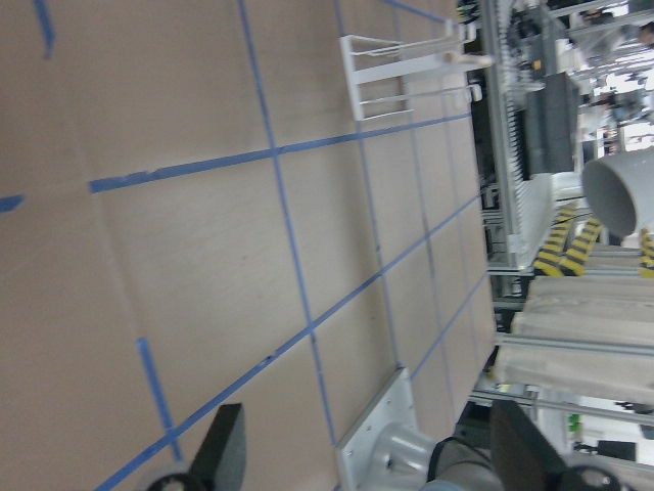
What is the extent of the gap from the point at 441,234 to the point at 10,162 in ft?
2.88

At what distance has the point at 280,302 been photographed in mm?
587

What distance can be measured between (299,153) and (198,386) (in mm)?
311

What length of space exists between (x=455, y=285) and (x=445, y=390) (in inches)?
9.60

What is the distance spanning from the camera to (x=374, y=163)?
802 mm

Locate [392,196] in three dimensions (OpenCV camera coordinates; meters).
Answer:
(0.104, -0.086, 0.861)

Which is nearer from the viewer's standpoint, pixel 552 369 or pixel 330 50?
pixel 330 50

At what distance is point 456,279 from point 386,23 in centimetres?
60.8

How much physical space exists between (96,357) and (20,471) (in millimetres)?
90

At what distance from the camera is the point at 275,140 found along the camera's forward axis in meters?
0.58

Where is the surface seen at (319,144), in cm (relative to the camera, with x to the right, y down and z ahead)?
(-2.2, -13.8, 66.1)

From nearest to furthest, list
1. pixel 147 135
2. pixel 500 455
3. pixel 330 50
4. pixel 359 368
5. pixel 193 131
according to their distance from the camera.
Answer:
pixel 500 455 < pixel 147 135 < pixel 193 131 < pixel 330 50 < pixel 359 368

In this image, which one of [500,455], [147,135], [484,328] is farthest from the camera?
[484,328]

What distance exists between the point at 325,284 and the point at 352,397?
0.19 meters

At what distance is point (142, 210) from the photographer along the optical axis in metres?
0.42

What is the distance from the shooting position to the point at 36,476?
34.4 cm

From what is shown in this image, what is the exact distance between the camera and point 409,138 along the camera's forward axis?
0.93m

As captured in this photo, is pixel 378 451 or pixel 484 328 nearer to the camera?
pixel 378 451

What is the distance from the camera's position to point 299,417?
2.019 feet

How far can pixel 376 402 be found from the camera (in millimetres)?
776

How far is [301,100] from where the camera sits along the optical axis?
629 mm

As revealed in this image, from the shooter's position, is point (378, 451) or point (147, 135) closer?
point (147, 135)

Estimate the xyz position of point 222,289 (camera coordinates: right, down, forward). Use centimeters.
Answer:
(-11.9, 4.7, 50.5)
